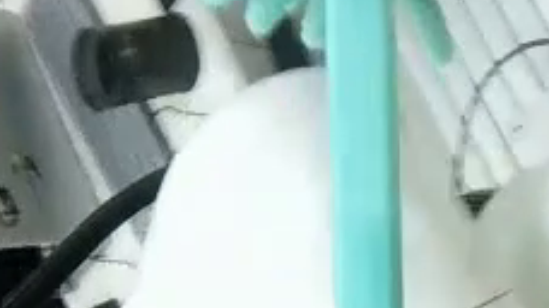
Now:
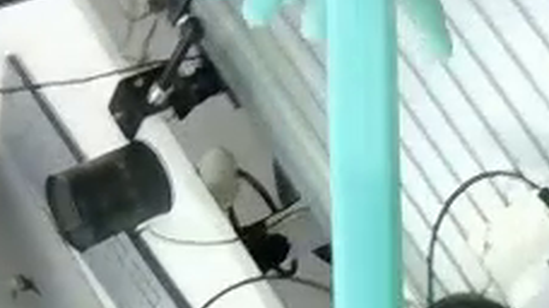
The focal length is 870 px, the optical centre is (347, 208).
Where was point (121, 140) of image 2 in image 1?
[157, 11]
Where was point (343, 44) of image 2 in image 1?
moved
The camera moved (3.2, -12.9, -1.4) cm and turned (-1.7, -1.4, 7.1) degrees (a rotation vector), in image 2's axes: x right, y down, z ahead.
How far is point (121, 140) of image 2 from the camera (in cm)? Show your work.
In image 1: (157, 11)
Lens distortion: too large to triangulate
Depth ≈ 86.5 cm
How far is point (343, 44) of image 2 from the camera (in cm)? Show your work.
In image 1: it moved, so can't triangulate
Depth ≈ 12.1 cm
